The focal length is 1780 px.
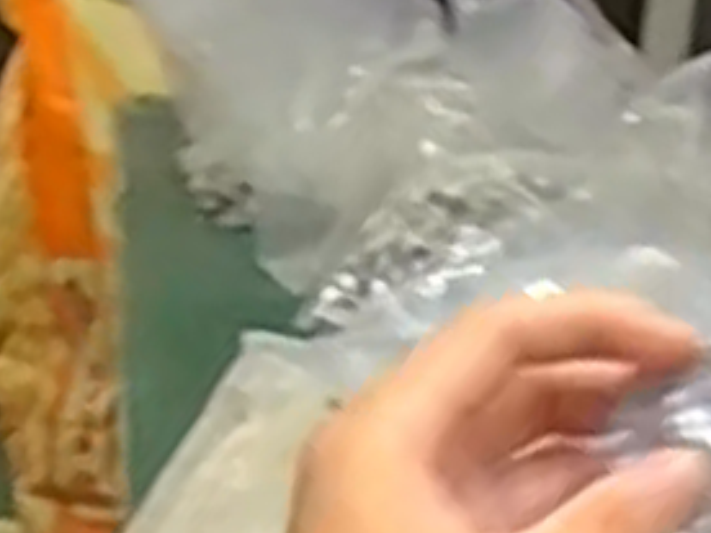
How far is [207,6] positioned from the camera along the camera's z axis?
122.5cm

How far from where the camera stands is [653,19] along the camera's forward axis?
145.1 centimetres

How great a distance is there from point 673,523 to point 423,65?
3.271 ft

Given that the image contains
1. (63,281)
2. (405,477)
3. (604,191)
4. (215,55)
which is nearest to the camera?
(405,477)

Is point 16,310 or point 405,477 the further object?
point 16,310

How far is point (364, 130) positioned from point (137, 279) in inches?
10.02

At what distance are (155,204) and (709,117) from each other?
461 mm

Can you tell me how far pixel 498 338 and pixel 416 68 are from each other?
98.3cm

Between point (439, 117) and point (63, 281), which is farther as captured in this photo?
point (63, 281)

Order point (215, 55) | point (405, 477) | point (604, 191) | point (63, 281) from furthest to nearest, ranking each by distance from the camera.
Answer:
1. point (63, 281)
2. point (215, 55)
3. point (604, 191)
4. point (405, 477)

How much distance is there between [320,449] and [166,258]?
1.056 metres

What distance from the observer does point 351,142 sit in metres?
1.256

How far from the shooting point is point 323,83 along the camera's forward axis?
49.40 inches

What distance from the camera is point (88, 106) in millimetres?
1596

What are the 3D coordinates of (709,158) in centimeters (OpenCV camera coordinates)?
(21.9, -6.7, 110.1)

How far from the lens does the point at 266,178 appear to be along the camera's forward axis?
129.3cm

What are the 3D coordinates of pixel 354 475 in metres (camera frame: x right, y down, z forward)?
(0.000, 0.038, 0.326)

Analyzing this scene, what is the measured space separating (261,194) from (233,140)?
0.045m

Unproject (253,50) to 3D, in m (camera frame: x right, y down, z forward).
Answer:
(-0.071, -0.150, 1.238)

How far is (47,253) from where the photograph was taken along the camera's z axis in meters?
1.671

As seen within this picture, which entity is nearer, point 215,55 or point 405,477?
point 405,477

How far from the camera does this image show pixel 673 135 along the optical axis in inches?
43.26

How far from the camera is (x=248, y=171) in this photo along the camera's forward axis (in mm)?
1293
